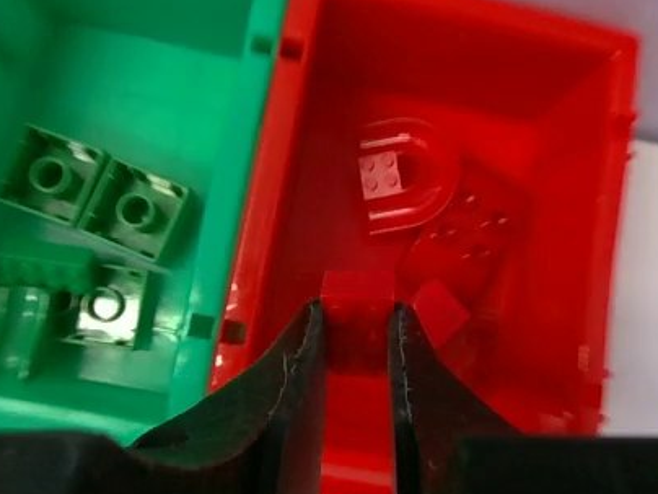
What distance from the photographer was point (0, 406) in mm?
217

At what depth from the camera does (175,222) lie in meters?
0.247

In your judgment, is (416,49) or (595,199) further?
(416,49)

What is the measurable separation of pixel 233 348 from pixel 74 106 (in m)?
0.144

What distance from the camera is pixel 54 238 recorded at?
25.7cm

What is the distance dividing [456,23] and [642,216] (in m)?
0.137

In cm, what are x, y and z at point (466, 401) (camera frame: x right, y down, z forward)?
(1.9, 2.1, 8.7)

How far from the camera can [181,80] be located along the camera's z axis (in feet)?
0.910

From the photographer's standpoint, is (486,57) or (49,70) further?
(49,70)

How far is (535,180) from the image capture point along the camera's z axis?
0.266 metres

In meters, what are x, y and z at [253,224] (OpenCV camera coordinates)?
(-0.022, -0.007, 0.194)

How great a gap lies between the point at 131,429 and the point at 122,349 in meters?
0.046

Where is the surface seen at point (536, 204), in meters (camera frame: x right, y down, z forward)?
(0.086, -0.018, 0.260)

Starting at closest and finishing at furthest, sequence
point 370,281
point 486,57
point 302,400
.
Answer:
point 302,400 < point 370,281 < point 486,57

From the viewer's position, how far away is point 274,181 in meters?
0.196

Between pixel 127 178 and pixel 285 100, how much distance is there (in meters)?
0.085

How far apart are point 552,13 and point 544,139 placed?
0.063 metres

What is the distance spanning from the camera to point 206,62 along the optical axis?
0.279 meters

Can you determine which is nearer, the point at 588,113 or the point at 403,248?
the point at 588,113

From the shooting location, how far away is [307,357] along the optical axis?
10.9 cm

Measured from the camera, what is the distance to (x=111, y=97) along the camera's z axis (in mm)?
275

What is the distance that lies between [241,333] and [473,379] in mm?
110

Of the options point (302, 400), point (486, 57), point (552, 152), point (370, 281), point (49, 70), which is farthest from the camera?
point (49, 70)
